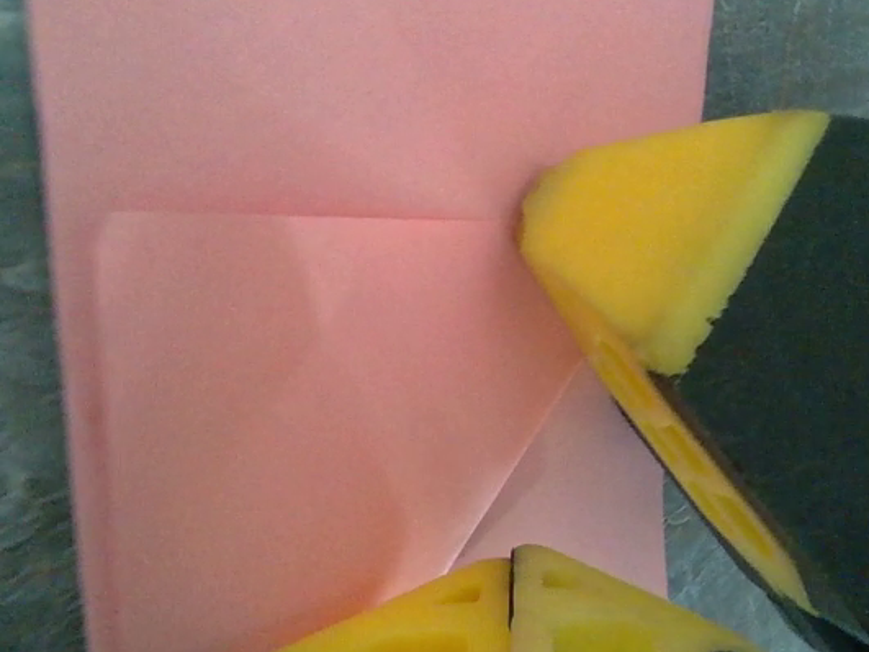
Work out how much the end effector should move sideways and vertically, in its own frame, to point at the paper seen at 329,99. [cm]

Left 2.3 cm, then up 6.5 cm.

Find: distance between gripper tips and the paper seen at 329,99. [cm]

7.0 cm.

